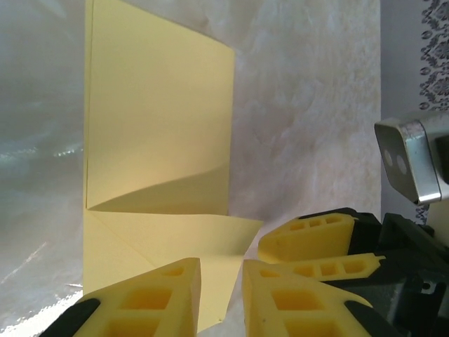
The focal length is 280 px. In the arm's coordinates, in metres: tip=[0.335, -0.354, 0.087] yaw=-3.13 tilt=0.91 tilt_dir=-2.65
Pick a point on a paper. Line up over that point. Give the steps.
Paper: at (158, 126)
Going straight down, the gripper lands at: (119, 230)
Error right in the image ≈ 0.024 m
Error up in the image ≈ 0.054 m
Image right, in the arm's axes = (cos(yaw), sin(yaw)) = (cos(-3.13), sin(-3.13)) = (-1.000, -0.012)
Image up, in the arm's axes = (-sin(yaw), cos(yaw)) = (0.012, -1.000)
Move = error right · image right + error up · image up = 0.024 · (-1.000, -0.012) + 0.054 · (0.012, -1.000) = (-0.023, -0.054) m
New position = tip + move = (0.335, -0.354) + (-0.023, -0.054) = (0.312, -0.408) m
Distance to move = √((-0.023)² + (-0.054)²) = 0.059 m
Lined up already (within 0.02 m)? 0.059 ≥ 0.02, so no
